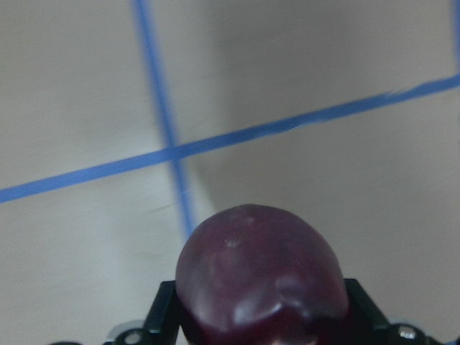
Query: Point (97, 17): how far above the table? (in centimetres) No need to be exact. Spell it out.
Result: zero centimetres
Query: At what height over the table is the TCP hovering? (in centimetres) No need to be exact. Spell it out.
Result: eleven centimetres
